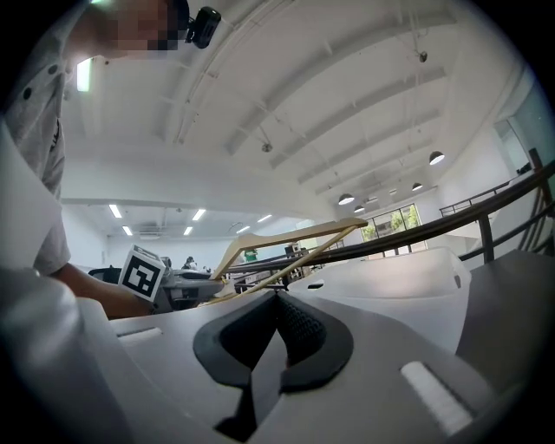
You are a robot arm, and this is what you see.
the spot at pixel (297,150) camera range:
334 centimetres
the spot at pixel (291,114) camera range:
236 centimetres
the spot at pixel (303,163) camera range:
409 centimetres
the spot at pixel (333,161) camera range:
410 centimetres
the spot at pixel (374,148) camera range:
350 centimetres
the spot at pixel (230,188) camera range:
273 centimetres
